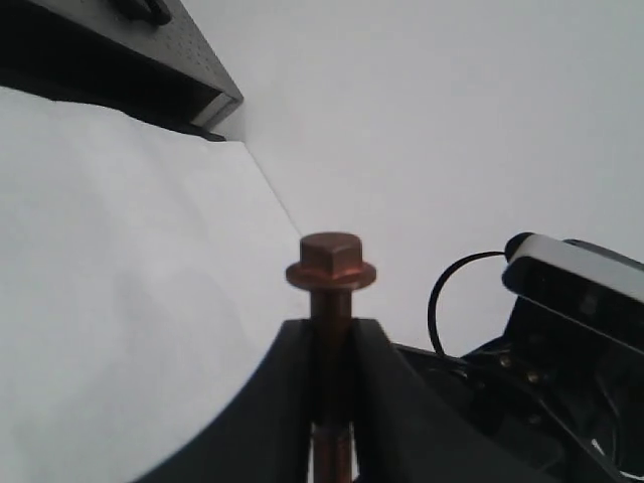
measured depth of point (240, 78): 84.1 cm
point (277, 419) distance from lens: 7.5 cm
depth to point (313, 176): 80.0 cm
point (265, 215) distance from viewpoint: 74.4 cm
camera range gap point (416, 153) over point (79, 163): 29.3 cm
point (410, 314) depth value: 74.9 cm
straight-line distance point (240, 78) to point (277, 419): 82.2 cm
